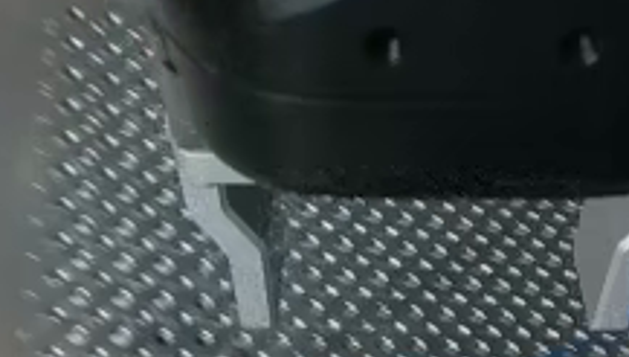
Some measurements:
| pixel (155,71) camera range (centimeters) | 51.4 |
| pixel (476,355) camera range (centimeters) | 49.3 |
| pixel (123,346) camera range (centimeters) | 43.4 |
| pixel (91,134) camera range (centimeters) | 48.3 |
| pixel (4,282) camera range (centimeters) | 43.1 |
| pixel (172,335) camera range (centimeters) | 44.4 |
